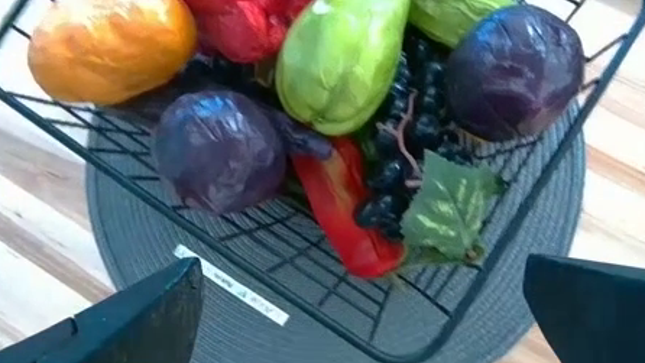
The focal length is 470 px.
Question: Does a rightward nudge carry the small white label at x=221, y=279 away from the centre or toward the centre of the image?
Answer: toward the centre

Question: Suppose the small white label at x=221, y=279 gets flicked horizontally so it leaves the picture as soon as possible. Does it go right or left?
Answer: left

